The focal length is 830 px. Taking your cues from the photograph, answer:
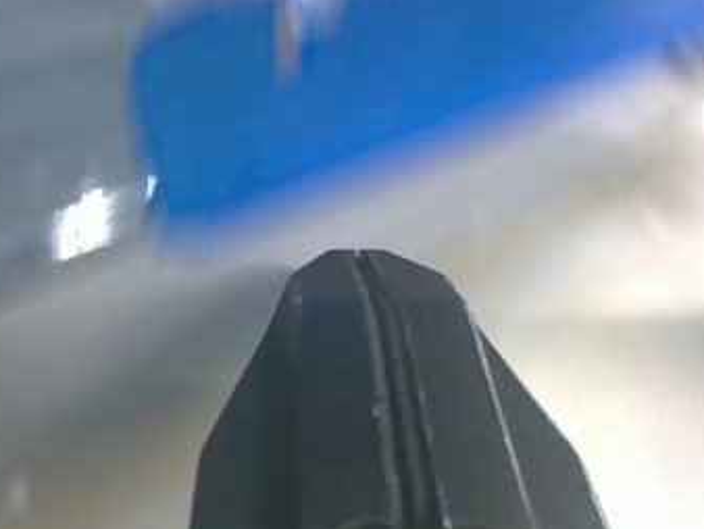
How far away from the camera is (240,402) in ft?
0.234

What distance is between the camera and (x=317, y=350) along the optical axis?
6.9 cm

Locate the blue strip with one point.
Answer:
(448, 69)

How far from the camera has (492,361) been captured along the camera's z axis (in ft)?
0.241

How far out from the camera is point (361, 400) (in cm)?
6.5

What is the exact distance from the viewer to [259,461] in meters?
0.063

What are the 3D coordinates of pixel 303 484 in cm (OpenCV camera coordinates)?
(-0.4, 1.6, 5.9)

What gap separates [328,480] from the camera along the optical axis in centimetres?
5.9

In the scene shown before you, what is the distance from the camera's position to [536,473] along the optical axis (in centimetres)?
6.3

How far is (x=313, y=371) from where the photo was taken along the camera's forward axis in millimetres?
67
